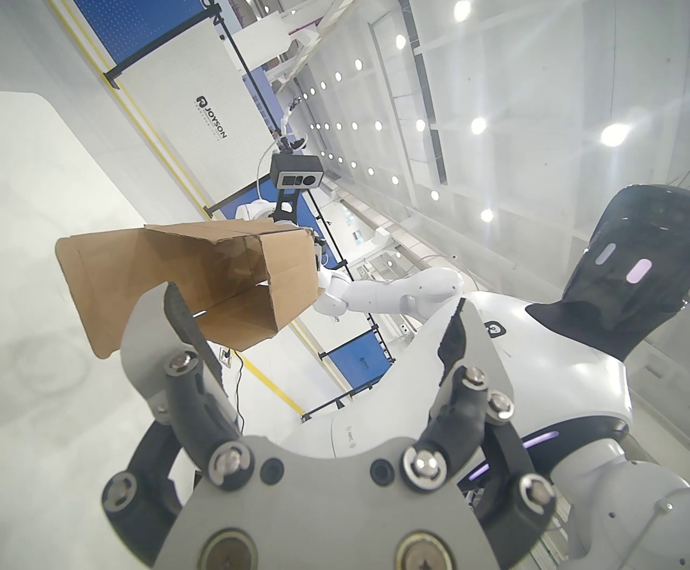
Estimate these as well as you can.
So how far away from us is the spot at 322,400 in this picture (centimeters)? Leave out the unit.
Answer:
335.3
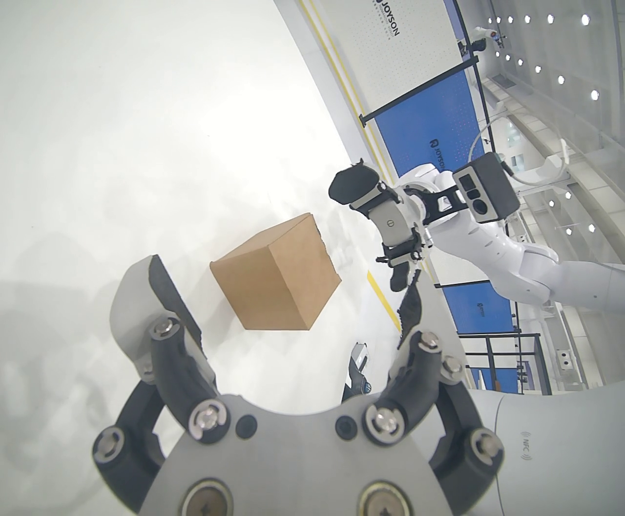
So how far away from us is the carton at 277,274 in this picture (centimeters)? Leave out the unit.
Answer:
18.4
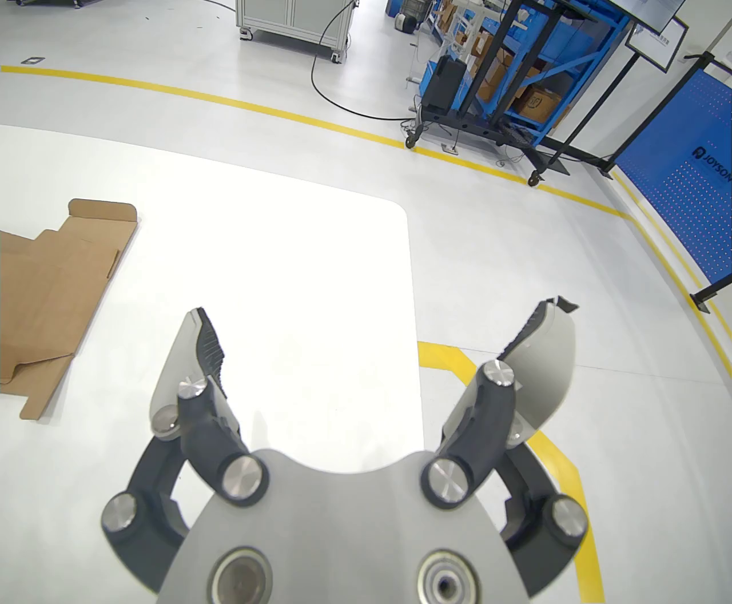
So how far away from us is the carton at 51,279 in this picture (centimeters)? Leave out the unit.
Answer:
25.9
